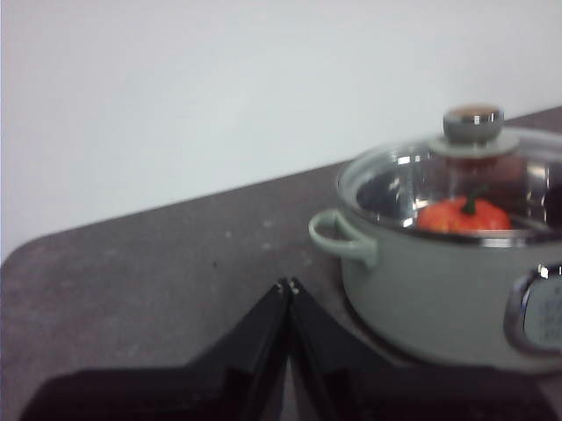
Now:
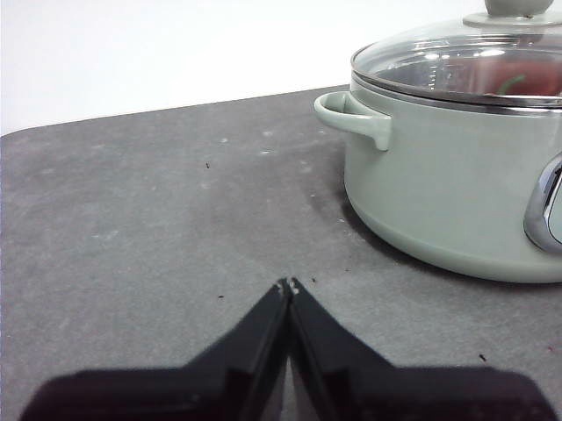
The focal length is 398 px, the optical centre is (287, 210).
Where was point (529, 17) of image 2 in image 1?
[484, 143]
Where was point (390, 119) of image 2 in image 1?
[376, 244]
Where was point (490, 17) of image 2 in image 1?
[450, 144]
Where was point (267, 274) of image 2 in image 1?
hidden
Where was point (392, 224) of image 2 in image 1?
[390, 329]
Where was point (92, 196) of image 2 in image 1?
[111, 309]
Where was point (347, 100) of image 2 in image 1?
[337, 218]
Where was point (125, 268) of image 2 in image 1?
hidden
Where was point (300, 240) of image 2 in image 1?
hidden
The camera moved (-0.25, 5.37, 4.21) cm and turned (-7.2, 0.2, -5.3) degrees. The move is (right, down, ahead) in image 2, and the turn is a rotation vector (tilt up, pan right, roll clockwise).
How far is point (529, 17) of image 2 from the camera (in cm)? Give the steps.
Same point in image 1: (484, 143)
Lens distortion: small
Corrected for the turn = (484, 143) rotated by (7.2, -0.2, 5.3) degrees = (495, 110)
Disparity in y = 110 - 17 = 93 px
Pixels from centre = 110 - 210 = -100 px
Depth = (focal length * move down - pixels from centre * move ahead) / disparity = (398 * 5.37 - (-100) * 4.21) / 93 = (2137.26 - (-421)) / 93 = 2558.26 / 93 = 27.5 cm
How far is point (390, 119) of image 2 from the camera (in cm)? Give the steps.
Same point in image 1: (376, 244)
Lens distortion: small
Corrected for the turn = (376, 244) rotated by (7.2, -0.2, 5.3) degrees = (373, 202)
Disparity in y = 202 - 119 = 83 px
Pixels from centre = 202 - 210 = -8 px
Depth = (focal length * move down - pixels from centre * move ahead) / disparity = (398 * 5.37 - (-8) * 4.21) / 83 = (2137.26 - (-33.68)) / 83 = 2170.94 / 83 = 26.2 cm
